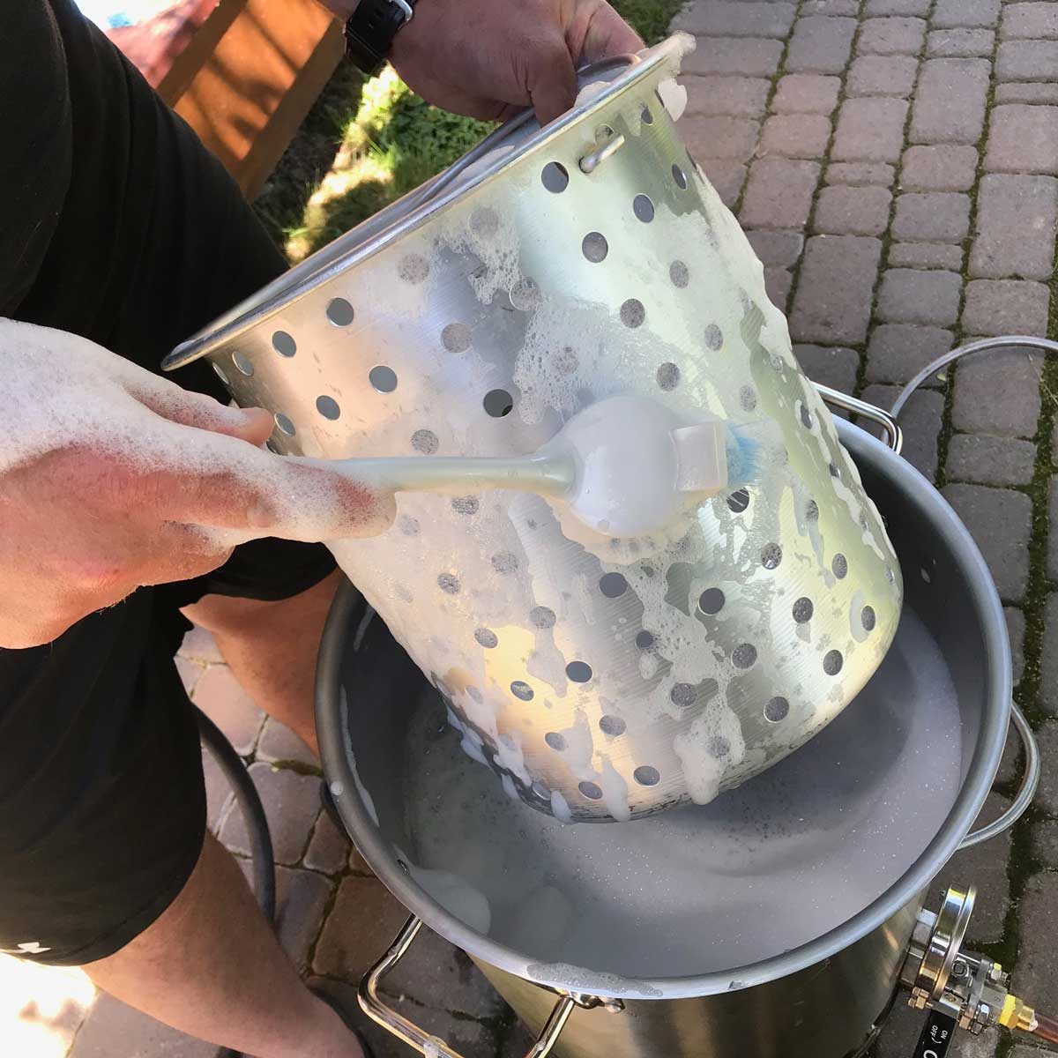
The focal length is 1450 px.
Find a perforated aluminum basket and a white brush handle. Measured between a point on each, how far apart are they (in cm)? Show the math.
Perforated aluminum basket: at (506, 377), depth ≈ 72.8 cm
White brush handle: at (461, 474), depth ≈ 66.5 cm
Offset across the image ≈ 5.4 cm
Depth offset = 72.8 − 66.5 = 6.3 cm
Straight-line distance = √(offset across the image² + depth offset²) = √(5.4² + 6.3²) = 8.3 cm
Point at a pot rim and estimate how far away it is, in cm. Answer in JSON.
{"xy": [755, 969], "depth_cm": 80.0}
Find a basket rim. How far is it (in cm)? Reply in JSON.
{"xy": [420, 206], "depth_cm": 73.5}
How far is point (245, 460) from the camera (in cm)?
63.2
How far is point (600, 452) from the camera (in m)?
0.703
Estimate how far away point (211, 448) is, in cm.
62.9
